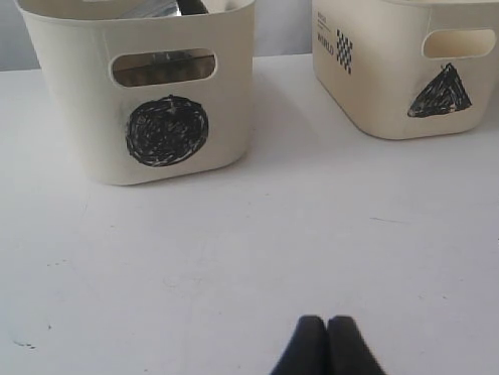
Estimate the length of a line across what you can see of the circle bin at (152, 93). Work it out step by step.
Physical span ≈ 15.0 cm
Edges: (51, 92), (251, 92)
Span in pixels = 251 − 51 = 200 px
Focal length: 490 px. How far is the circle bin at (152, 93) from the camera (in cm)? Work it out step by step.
Depth = focal length × physical span ÷ span in pixels = 490 × 15.0 ÷ 200 = 36.8 cm
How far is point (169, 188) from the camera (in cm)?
43.3
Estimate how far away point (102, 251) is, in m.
0.359
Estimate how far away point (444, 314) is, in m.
0.334
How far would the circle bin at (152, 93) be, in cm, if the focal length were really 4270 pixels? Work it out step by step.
Depth = focal length × physical span ÷ span in pixels = 4270 × 15.0 ÷ 200 = 320.2 cm
